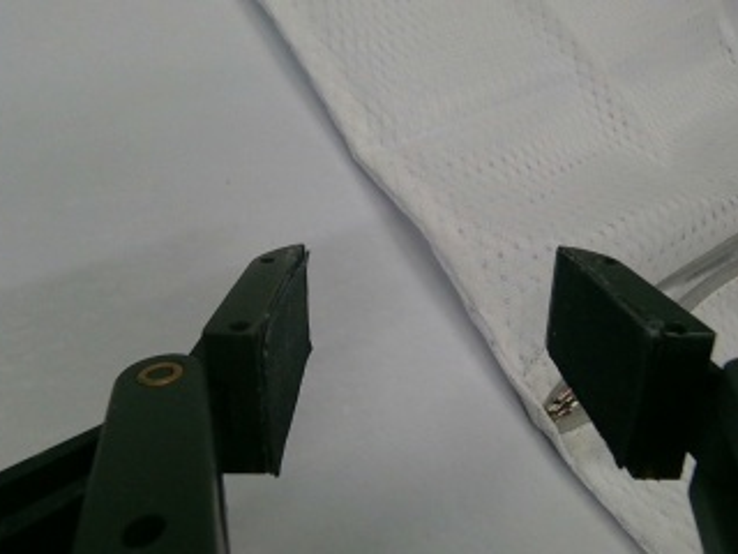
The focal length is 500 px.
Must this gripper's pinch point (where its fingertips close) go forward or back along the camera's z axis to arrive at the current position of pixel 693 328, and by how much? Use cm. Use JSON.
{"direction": "back", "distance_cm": 4.0}

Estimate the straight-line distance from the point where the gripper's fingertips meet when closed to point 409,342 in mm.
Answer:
52

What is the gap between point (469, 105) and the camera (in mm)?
206

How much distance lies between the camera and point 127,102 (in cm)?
16.1

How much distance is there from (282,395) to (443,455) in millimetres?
83

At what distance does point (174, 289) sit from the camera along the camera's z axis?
14.3 centimetres

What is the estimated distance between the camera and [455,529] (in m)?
0.14

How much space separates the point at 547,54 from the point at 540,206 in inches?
3.62

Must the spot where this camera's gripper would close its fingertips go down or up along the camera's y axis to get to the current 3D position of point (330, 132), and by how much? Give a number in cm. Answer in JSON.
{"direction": "up", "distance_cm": 5.4}

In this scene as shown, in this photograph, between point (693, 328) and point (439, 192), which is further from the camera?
point (439, 192)

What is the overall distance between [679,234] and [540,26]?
0.12 metres

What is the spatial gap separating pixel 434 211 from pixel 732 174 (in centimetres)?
16.1

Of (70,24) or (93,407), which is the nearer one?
(93,407)

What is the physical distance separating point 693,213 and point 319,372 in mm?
172

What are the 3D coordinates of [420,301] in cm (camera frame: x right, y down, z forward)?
(1.7, 0.8, 16.7)

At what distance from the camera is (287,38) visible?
18.7 cm

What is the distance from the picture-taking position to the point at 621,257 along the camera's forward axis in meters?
0.19

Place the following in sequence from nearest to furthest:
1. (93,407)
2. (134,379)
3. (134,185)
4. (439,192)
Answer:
(134,379)
(93,407)
(134,185)
(439,192)

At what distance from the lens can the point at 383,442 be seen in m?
0.14

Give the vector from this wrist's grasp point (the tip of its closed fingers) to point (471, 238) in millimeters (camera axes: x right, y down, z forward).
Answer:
(24, -15, 64)

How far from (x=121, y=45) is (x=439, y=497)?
0.580ft

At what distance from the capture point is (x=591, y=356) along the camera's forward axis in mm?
89

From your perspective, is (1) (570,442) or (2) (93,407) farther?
(1) (570,442)

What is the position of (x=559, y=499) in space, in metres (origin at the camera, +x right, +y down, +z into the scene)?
(0.060, 0.070, 0.155)

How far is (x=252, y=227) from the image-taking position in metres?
0.16

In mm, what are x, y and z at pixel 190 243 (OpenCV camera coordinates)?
(-53, -10, 150)

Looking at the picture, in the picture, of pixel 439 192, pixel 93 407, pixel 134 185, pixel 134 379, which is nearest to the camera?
pixel 134 379
